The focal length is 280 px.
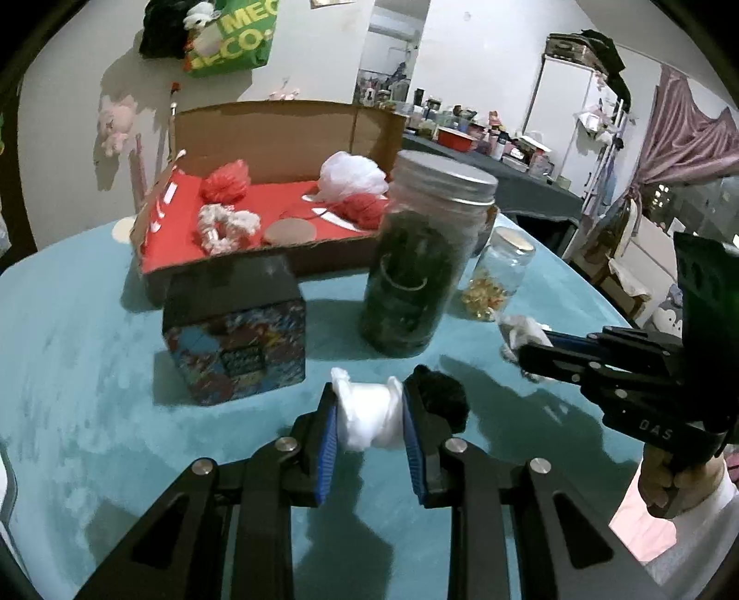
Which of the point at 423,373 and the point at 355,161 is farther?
the point at 355,161

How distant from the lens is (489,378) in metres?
0.197

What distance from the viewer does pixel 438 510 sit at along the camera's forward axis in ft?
0.404

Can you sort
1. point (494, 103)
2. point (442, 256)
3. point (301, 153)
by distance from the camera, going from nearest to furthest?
point (442, 256) → point (301, 153) → point (494, 103)

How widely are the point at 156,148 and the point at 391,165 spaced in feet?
3.641

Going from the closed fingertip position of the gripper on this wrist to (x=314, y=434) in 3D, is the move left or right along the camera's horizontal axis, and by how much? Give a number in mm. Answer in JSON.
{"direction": "left", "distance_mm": 17}

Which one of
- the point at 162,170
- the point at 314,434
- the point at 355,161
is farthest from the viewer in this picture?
the point at 162,170

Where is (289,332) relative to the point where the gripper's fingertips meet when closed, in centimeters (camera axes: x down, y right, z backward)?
(-2.9, -3.9, -0.4)

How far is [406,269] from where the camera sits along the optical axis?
0.503 feet

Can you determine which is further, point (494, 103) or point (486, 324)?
point (494, 103)

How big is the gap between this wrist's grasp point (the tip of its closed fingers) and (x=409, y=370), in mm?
66

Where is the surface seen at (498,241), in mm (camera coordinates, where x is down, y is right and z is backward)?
(-64, 105, -208)

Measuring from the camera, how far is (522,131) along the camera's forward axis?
1.509 metres

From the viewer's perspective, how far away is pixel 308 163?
1.307 feet

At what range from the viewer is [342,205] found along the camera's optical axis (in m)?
0.330

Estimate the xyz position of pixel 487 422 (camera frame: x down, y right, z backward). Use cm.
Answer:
(6.8, 7.8, -16.9)

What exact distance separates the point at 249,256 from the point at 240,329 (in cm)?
9.1

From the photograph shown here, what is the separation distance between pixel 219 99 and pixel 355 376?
1.295m

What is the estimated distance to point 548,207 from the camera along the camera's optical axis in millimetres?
1147

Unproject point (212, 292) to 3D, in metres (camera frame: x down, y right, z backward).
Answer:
(-0.013, -0.073, -0.117)

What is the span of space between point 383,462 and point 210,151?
43.3 centimetres

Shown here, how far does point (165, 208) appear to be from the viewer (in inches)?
9.22

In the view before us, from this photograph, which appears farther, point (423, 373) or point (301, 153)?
point (301, 153)

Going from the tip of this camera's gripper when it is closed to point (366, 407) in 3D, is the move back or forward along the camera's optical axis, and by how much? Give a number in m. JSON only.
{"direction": "back", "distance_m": 0.024}

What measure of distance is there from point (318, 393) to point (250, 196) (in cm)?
31.8

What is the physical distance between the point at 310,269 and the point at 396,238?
0.108 metres

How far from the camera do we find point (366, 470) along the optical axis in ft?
0.445
